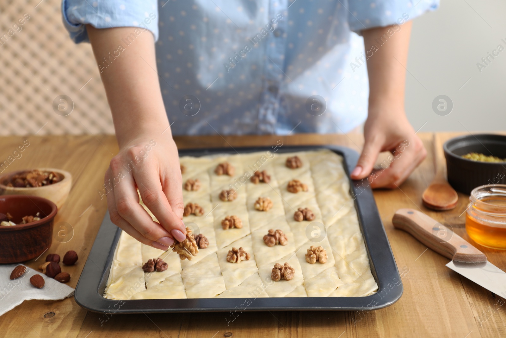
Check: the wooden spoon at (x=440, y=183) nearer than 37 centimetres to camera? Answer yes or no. no
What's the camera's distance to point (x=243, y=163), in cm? ~84.4 centimetres
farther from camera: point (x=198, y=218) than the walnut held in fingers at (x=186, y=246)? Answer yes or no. yes
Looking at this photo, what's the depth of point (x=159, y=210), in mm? ~580 millimetres
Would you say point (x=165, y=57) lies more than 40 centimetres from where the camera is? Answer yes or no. yes
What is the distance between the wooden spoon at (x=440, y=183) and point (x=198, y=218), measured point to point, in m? ~0.279 metres
